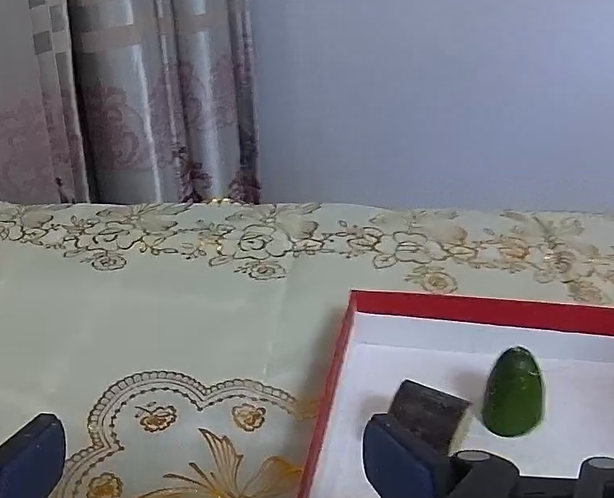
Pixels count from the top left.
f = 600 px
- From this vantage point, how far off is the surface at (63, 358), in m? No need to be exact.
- It's roughly 0.33 m from the lens.
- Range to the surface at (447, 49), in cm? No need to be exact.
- The surface at (447, 49) sits about 103 cm away.
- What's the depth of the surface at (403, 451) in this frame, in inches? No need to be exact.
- Estimated at 4 in.
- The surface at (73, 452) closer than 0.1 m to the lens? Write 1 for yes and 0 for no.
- 0
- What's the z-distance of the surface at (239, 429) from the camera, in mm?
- Approximately 288 mm.
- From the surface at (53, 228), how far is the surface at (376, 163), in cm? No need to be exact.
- About 80 cm apart.
